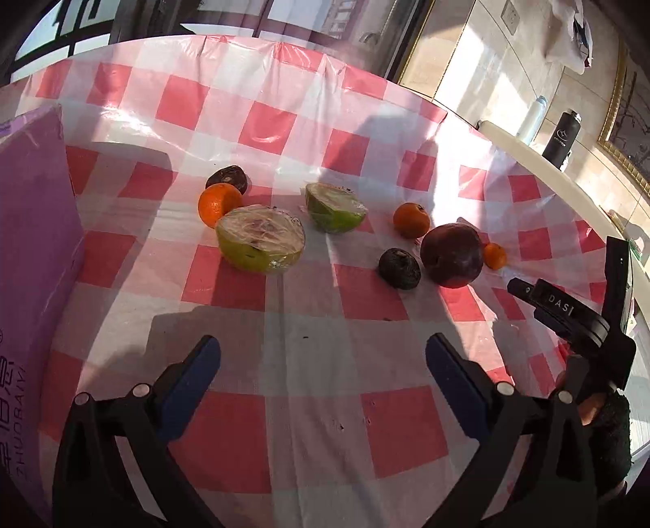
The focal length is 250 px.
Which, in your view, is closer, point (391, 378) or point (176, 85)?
point (391, 378)

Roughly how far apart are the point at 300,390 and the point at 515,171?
1.569 ft

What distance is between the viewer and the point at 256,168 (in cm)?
27.9

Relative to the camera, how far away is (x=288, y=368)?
5.38 inches

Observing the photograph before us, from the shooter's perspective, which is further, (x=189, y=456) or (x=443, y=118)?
(x=443, y=118)

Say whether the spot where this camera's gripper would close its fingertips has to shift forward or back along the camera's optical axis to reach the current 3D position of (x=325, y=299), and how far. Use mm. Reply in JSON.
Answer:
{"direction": "forward", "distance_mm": 53}

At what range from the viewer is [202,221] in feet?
0.654

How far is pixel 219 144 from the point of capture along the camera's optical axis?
0.249 meters

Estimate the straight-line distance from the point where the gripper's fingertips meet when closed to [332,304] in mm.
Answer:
53

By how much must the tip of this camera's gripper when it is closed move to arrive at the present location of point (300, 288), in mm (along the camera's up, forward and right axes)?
(19, 52, -18)

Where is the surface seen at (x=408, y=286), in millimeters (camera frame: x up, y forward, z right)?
(-17, 212, 74)

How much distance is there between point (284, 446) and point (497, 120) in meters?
0.835

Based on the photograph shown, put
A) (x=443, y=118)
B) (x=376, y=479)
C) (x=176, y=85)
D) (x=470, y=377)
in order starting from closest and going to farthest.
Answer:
1. (x=470, y=377)
2. (x=376, y=479)
3. (x=176, y=85)
4. (x=443, y=118)

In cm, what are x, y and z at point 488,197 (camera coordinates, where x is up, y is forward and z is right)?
(12.0, 34.7, 27.9)

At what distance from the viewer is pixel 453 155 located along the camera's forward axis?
12.65 inches

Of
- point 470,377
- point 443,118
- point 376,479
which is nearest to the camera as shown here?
point 470,377

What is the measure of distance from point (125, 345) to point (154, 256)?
2.96 inches

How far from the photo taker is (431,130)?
29.6 cm

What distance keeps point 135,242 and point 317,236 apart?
0.538 ft

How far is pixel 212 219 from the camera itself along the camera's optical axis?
18.2 cm

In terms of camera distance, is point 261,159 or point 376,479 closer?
point 376,479

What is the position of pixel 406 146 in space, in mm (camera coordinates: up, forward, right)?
(170, 307, 114)

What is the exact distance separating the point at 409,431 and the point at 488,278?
267mm

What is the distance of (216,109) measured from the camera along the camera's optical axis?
221mm

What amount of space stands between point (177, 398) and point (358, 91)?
33.0 cm

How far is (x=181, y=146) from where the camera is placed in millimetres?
230

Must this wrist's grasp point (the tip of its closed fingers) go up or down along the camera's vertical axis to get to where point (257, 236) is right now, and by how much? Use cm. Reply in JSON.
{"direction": "up", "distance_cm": 5.5}
